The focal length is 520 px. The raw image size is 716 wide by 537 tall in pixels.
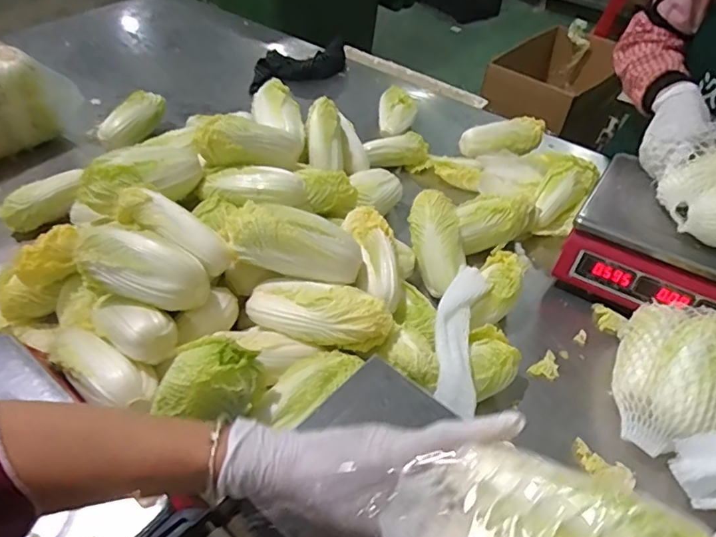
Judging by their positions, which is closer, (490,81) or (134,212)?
(134,212)

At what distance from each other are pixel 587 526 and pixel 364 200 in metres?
0.58

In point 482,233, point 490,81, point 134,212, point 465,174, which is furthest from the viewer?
point 490,81

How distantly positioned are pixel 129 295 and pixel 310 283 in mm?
205

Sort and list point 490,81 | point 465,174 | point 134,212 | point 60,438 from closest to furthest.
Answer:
point 60,438 → point 134,212 → point 465,174 → point 490,81

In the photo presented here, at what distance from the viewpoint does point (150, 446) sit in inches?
12.60

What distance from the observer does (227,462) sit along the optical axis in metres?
0.32

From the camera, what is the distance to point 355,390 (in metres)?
0.46

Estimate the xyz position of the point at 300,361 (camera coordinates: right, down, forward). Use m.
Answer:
(-0.062, 0.099, 0.545)

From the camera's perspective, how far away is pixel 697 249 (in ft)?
2.38

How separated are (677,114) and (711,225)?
0.22 m

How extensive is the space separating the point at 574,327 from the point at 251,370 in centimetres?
49.4

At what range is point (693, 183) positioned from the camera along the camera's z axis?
73.0cm

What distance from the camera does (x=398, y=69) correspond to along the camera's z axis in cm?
169.7

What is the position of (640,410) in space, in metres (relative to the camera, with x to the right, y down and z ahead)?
(0.318, 0.161, 0.600)

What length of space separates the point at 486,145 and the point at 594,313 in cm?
39.9

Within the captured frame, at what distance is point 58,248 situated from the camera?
0.63m

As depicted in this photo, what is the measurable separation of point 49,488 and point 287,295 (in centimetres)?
32.2

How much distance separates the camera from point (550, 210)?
0.87 metres

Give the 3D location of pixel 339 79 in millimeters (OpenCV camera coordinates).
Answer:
(-47, -452, 1258)

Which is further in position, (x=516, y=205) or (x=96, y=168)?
(x=516, y=205)

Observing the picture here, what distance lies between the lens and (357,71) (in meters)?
1.27

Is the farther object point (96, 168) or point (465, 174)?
point (465, 174)
